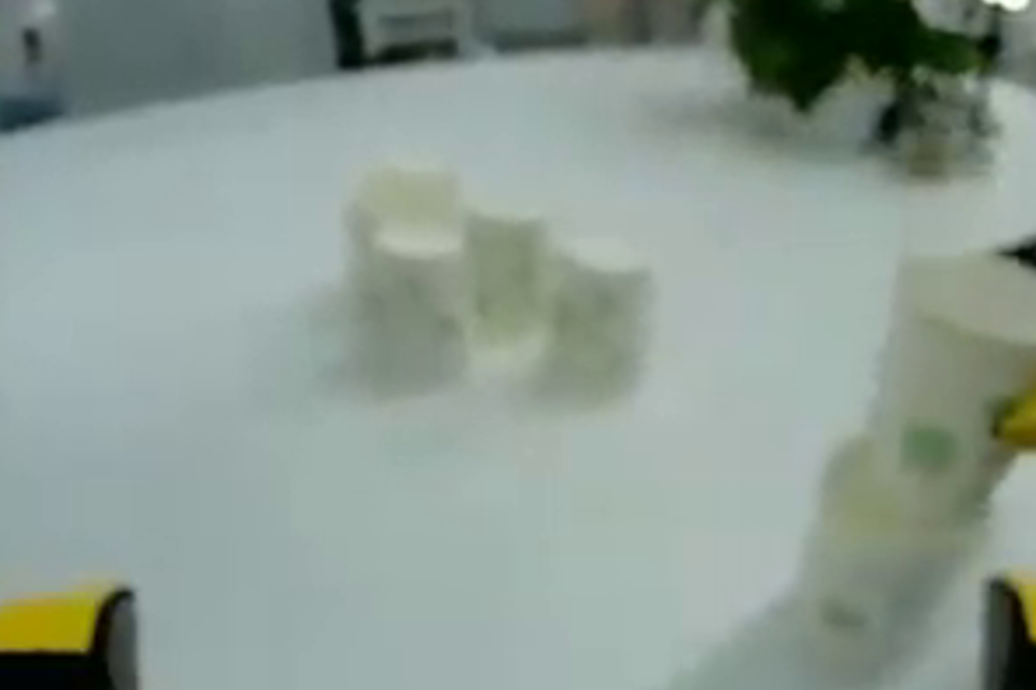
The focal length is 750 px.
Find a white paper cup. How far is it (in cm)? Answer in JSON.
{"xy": [603, 281], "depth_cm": 38.9}
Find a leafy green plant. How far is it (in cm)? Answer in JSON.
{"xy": [820, 19], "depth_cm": 78.2}
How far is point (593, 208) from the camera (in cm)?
68.7
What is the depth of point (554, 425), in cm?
40.0
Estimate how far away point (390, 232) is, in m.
0.41
